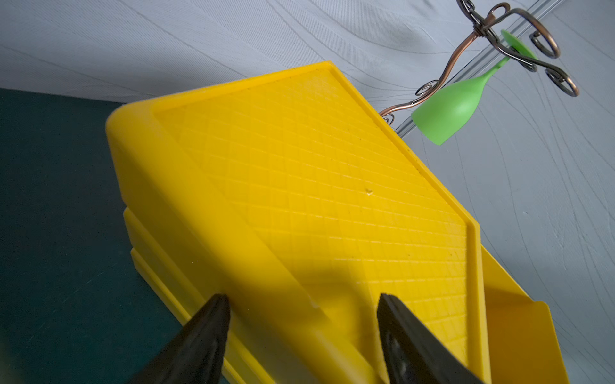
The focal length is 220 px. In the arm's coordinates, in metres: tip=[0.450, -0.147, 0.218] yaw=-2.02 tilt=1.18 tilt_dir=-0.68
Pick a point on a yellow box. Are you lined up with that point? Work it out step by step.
Yellow box: at (289, 210)
Going straight down, the gripper lands at: (306, 307)
Error right in the image ~ -0.017 m
Error up in the image ~ 0.034 m
Image right, in the arm's axes = (cos(yaw), sin(yaw)) = (cos(-2.02), sin(-2.02)) = (-0.434, -0.901)
Image up, in the arm's axes = (-sin(yaw), cos(yaw)) = (0.901, -0.434)
Move = error right * image right + error up * image up = -0.017 * (-0.434, -0.901) + 0.034 * (0.901, -0.434) = (0.038, 0.001) m
Target = tip + move = (0.450, -0.147) + (0.038, 0.001) = (0.488, -0.146) m
Length of the move = sqrt(0.038**2 + 0.001**2) = 0.038 m
Lined up (within 0.02 m)? 0.038 >= 0.02, so no
